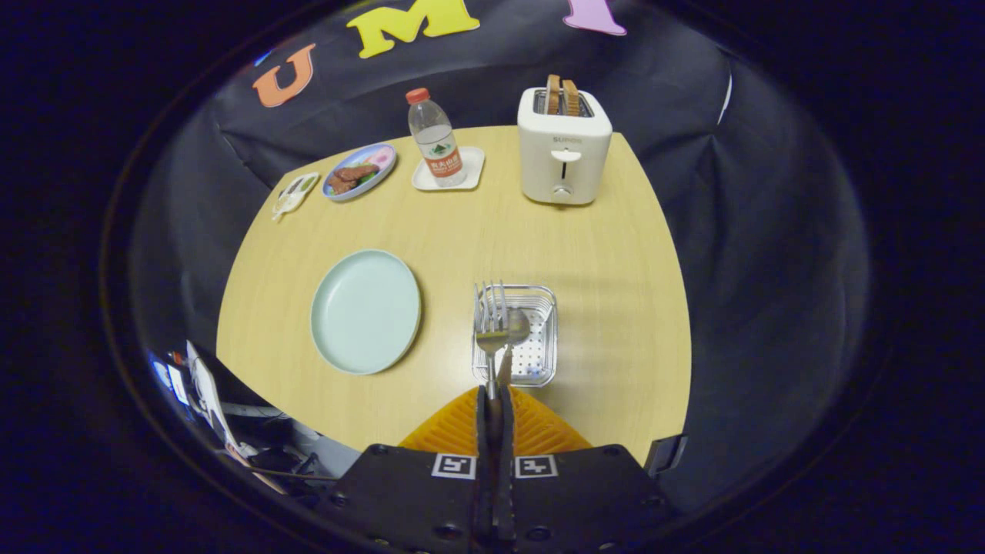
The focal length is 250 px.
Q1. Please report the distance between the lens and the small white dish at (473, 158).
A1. 46.5 cm.

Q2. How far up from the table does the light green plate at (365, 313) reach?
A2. 1.5 cm.

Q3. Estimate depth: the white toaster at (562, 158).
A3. 26.6 cm.

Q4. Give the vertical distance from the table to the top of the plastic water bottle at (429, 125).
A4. 20.9 cm.

